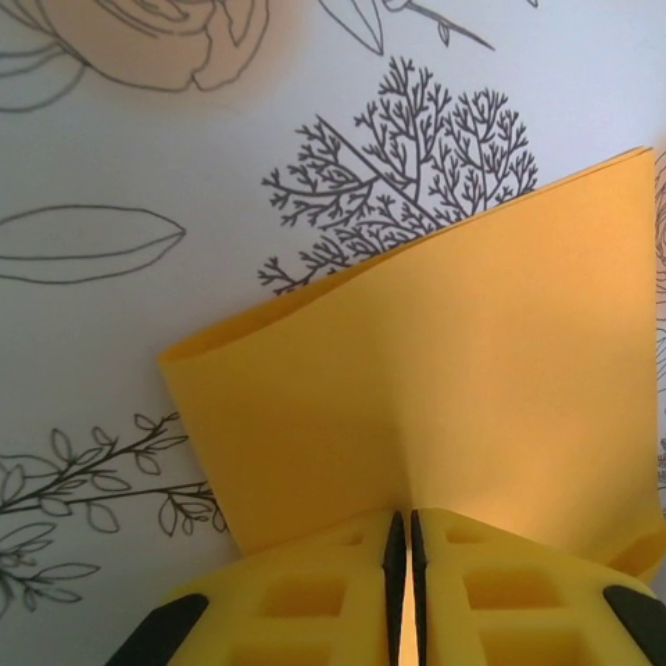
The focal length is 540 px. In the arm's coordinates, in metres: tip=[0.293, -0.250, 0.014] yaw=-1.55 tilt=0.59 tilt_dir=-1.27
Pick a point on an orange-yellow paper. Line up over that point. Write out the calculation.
Orange-yellow paper: at (465, 373)
Going straight down, the gripper lands at: (402, 529)
Offset right in the picture ≈ 0.012 m
Offset up in the picture ≈ 0.027 m
Picture right, in the arm's axes = (cos(yaw), sin(yaw)) = (cos(-1.55), sin(-1.55)) = (0.021, -1.000)
Picture up, in the arm's axes = (-sin(yaw), cos(yaw)) = (1.000, 0.021)
Move = offset right × picture right + offset up × picture up = 0.012 × (0.021, -1.000) + 0.027 × (1.000, 0.021) = (0.027, -0.011) m
New position = tip + move = (0.293, -0.250) + (0.027, -0.011) = (0.320, -0.261) m
Distance to move = √(0.027² + (-0.011)²) = 0.029 m
Already lined up (within 0.02 m)? 0.029 ≥ 0.02, so no
